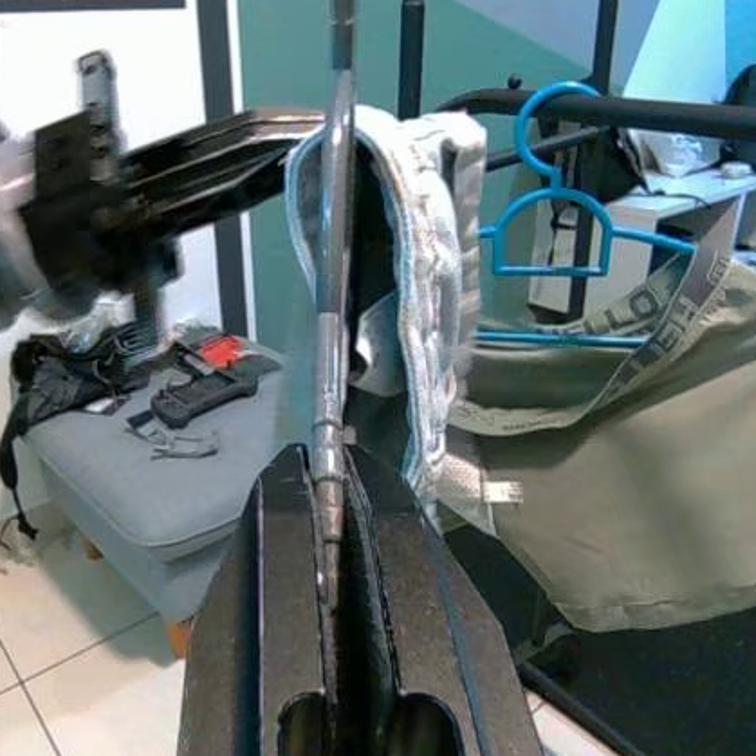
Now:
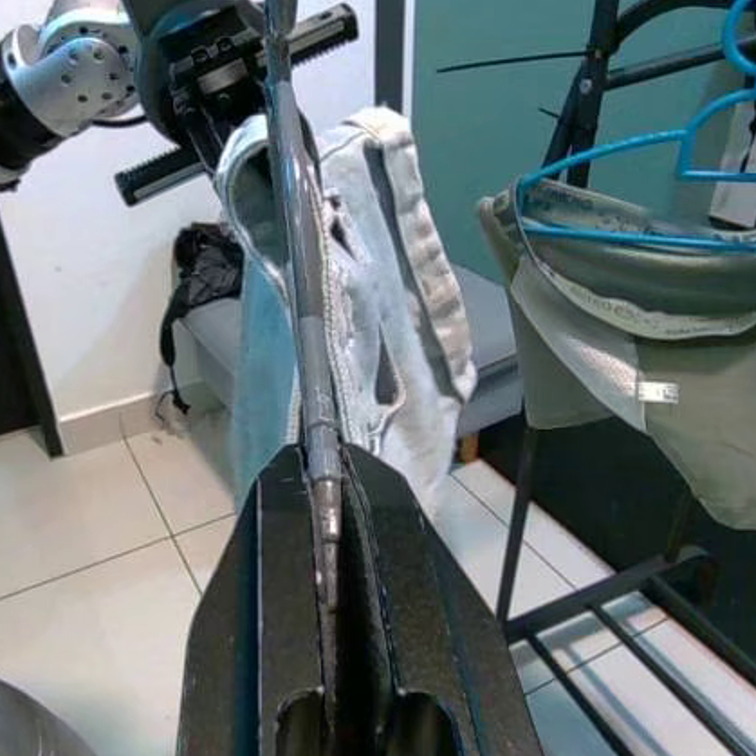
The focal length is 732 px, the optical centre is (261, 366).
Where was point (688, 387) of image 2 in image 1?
[530, 484]
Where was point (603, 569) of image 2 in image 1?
hidden
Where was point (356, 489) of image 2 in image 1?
on the gripper
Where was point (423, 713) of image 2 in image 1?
on the gripper
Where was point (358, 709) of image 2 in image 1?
on the gripper
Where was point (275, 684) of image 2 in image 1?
on the gripper
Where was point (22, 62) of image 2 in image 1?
moved
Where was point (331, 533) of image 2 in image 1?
on the gripper
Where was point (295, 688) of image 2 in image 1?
on the gripper
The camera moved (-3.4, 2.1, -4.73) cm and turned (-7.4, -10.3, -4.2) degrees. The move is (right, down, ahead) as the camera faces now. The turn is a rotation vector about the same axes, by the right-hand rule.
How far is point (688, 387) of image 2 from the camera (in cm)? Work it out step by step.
In image 1: (530, 484)
Lens distortion: small
With the camera's turn undone = (530, 484) rotated by (7.4, 10.3, 4.2) degrees = (679, 420)
Disparity in y = 420 − 387 = 33 px
Pixels from centre = 420 − 366 = 54 px
Depth = (focal length × move down − pixels from centre × move ahead) ÷ disparity = (732 × 2.1 − 54 × (-4.73)) ÷ 33 = (1537.2 − (-255.42)) ÷ 33 = 1792.62 ÷ 33 = 54.3 cm
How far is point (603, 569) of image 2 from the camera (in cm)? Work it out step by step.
In image 1: hidden, so can't triangulate
Estimated depth ≈ 112.6 cm
